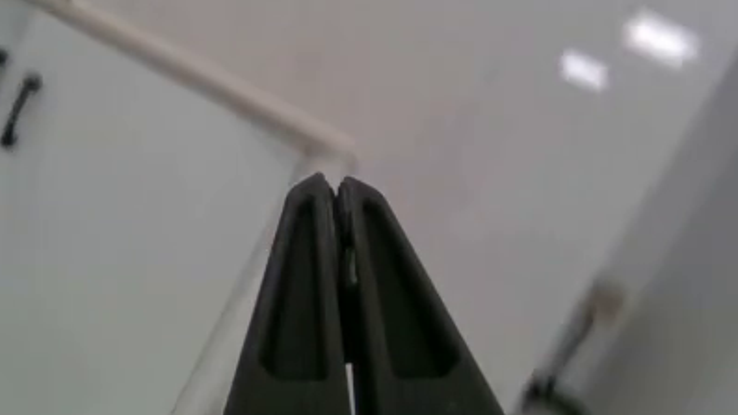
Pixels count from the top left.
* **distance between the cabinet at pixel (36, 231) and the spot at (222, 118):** 320 millimeters.
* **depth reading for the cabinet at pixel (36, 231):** 798 millimeters.
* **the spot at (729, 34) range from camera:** 1298 millimeters.
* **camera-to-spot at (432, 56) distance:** 1346 millimeters.
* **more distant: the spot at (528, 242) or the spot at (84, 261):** The spot at (528, 242).
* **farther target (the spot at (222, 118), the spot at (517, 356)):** The spot at (517, 356).
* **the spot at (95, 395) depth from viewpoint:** 807 millimeters.
